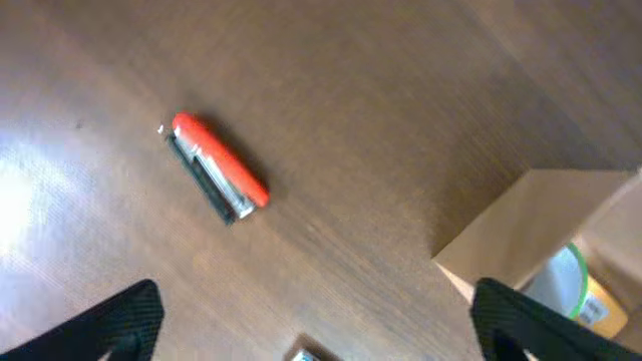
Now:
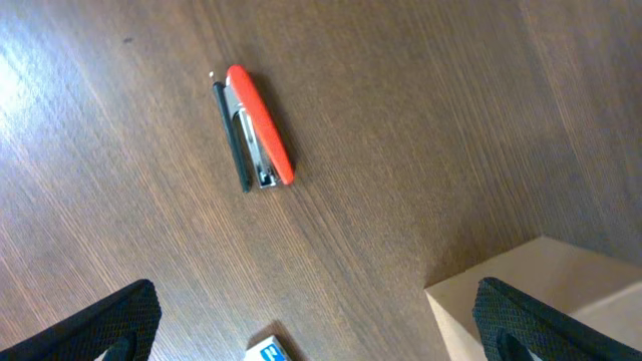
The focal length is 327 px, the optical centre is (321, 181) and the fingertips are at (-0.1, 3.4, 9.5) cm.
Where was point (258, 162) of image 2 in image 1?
[231, 193]
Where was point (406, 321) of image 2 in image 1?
[426, 295]
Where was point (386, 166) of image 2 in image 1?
[353, 156]
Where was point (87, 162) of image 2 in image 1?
[81, 245]
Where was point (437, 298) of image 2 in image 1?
[445, 264]
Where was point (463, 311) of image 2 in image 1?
[470, 270]
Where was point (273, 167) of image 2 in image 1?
[247, 194]
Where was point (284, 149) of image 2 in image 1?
[251, 175]
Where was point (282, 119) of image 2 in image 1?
[240, 147]
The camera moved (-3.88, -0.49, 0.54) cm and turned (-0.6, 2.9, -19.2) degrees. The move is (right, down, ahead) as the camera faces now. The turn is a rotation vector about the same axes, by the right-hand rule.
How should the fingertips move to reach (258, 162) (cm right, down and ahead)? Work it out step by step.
Match in image 1: (231, 193)
Lens distortion: small
Without the rotation = (231, 193) rotated by (0.6, -2.9, 19.2) degrees = (215, 156)
Parallax in x = 215 - 258 = -43 px
Pixels from centre = 215 - 321 = -106 px
Depth = (focal length * move right - pixels from centre * move ahead) / parallax = (327 * (-3.88) - (-106) * 0.54) / (-43) = (-1268.76 - (-57.24)) / (-43) = -1211.52 / (-43) = 28.2 cm
Right of the camera = (x - centre x) * depth / focal length = (258 - 321) * 28.2 / 327 = -5.4 cm
Down from the camera = (y - centre y) * depth / focal length = (162 - 181) * 28.2 / 327 = -1.6 cm
Offset = (right, down, depth) - fingertips = (-5.4, -1.6, 28.2) - (-0.1, 3.4, 9.5) = (-5.3, -5.0, 18.7) cm
Is that point where the fingertips would close? no
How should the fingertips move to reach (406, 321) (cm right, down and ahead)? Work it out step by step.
Match in image 1: (426, 295)
Lens distortion: small
Without the rotation = (426, 295) rotated by (0.6, -2.9, 19.2) degrees = (366, 315)
Parallax in x = 366 - 406 = -40 px
Pixels from centre = 366 - 321 = 45 px
Depth = (focal length * move right - pixels from centre * move ahead) / parallax = (327 * (-3.88) - 45 * 0.54) / (-40) = (-1268.76 - 24.3) / (-40) = -1293.06 / (-40) = 32.3 cm
Right of the camera = (x - centre x) * depth / focal length = (406 - 321) * 32.3 / 327 = 8.4 cm
Down from the camera = (y - centre y) * depth / focal length = (321 - 181) * 32.3 / 327 = 13.8 cm
Offset = (right, down, depth) - fingertips = (8.4, 13.8, 32.3) - (-0.1, 3.4, 9.5) = (8.5, 10.4, 22.8) cm
Is that point where the fingertips would close? no
